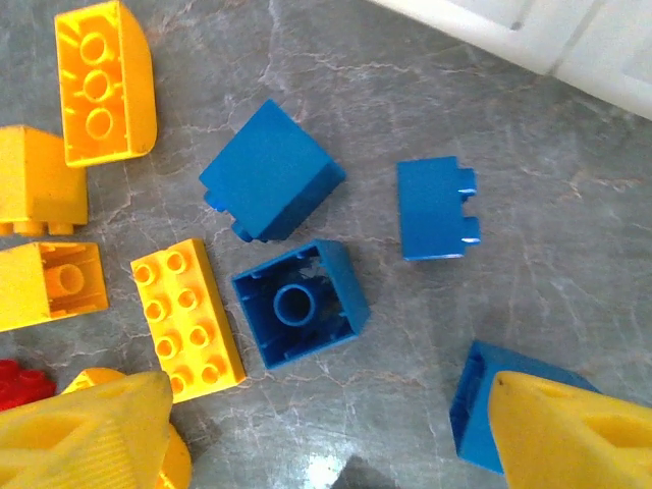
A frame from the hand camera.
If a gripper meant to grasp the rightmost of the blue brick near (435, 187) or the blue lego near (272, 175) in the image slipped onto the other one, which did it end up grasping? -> the blue lego
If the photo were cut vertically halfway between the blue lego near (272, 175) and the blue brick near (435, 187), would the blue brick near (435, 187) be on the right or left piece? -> right
